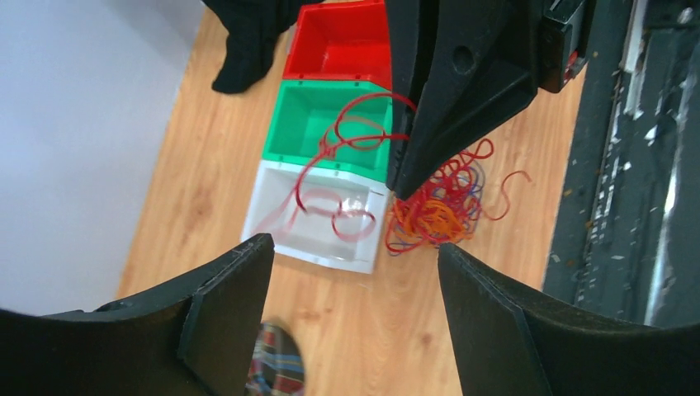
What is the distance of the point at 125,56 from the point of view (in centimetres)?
61.2

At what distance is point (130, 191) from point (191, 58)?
29.1 centimetres

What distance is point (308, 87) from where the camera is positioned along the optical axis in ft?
1.629

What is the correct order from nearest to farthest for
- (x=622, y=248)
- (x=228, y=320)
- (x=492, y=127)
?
(x=228, y=320) < (x=492, y=127) < (x=622, y=248)

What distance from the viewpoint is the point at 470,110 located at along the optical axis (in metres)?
0.153

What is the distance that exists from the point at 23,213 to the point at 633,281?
81.5 cm

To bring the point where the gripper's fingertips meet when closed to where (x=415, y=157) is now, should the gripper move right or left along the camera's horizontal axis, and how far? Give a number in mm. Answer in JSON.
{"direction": "right", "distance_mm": 27}

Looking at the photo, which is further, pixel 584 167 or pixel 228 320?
pixel 584 167

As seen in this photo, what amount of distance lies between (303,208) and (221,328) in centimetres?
44.7

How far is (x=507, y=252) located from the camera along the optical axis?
433 millimetres

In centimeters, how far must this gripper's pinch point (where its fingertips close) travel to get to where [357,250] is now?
31.2

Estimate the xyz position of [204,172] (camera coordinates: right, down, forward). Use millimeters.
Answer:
(-277, -53, 647)

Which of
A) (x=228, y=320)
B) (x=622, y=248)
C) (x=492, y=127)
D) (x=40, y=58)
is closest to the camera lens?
(x=228, y=320)

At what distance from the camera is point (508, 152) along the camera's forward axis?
453 millimetres

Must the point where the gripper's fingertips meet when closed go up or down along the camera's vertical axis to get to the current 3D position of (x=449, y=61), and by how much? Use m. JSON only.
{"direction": "up", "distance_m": 0.067}

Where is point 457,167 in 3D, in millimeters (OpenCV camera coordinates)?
(133, -44, 466)

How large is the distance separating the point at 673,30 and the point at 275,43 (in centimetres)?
56.1

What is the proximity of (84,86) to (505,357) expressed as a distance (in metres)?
0.713

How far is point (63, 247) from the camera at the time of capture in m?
0.585

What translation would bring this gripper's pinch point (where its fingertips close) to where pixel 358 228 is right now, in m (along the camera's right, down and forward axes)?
(0.004, 0.019, 0.362)

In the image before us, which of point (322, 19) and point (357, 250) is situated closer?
point (357, 250)

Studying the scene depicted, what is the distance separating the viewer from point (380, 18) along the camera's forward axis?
0.503m

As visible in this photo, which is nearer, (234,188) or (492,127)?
(492,127)

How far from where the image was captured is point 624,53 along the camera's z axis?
0.428 m

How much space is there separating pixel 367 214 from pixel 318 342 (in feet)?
0.658

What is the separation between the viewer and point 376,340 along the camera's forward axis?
47.4cm

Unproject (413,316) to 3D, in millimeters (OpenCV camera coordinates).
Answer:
(75, 149, 462)
